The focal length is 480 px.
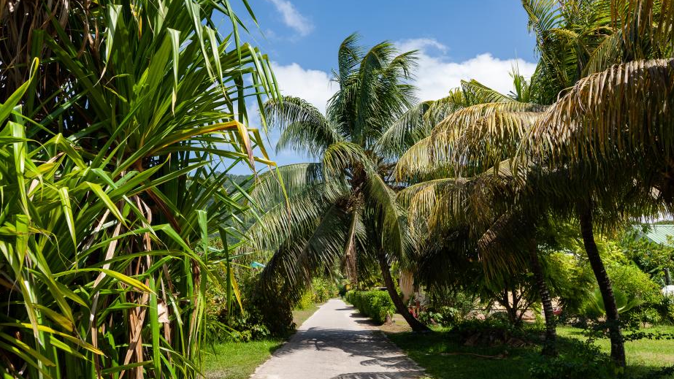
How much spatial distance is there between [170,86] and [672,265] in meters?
24.0

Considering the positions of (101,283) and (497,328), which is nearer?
(101,283)

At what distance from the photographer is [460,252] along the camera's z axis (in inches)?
523

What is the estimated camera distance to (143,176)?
2.22 m

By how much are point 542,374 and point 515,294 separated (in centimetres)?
809

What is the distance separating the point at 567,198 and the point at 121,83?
696 centimetres

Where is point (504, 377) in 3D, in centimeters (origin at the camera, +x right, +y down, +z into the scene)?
(304, 341, 864)

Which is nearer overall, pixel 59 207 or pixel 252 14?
pixel 59 207

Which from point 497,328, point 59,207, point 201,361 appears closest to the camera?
point 59,207

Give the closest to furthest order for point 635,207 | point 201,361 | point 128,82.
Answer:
point 128,82 < point 201,361 < point 635,207

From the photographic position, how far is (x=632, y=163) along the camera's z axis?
6210 mm

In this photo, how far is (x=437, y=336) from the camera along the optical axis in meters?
15.0

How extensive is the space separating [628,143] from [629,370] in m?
5.40

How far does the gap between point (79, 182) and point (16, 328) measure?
0.68 meters

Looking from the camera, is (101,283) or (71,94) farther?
(71,94)

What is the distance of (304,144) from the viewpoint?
1656 centimetres

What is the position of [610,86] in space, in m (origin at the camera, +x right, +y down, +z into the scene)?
(2.64, -0.99, 4.59)

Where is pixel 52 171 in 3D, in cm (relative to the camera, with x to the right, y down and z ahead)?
(-114, -7, 197)

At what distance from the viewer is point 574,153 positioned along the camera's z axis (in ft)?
18.4

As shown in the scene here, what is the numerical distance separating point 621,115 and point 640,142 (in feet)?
2.13

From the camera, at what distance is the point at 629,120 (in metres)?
4.78

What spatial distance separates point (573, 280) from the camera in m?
14.3

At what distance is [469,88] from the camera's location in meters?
11.1
